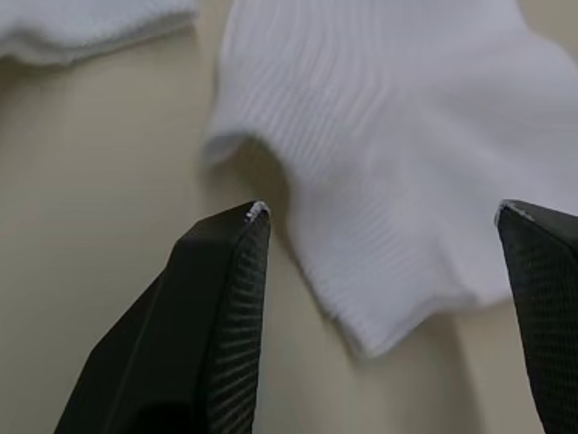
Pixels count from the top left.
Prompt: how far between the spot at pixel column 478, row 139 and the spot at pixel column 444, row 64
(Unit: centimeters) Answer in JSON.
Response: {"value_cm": 1.9}

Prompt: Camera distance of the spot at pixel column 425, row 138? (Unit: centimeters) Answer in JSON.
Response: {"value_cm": 12.0}

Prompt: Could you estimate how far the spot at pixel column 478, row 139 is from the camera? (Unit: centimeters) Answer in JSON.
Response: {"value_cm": 12.5}

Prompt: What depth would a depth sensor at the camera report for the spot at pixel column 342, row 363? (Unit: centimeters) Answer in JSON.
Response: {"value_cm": 10.9}

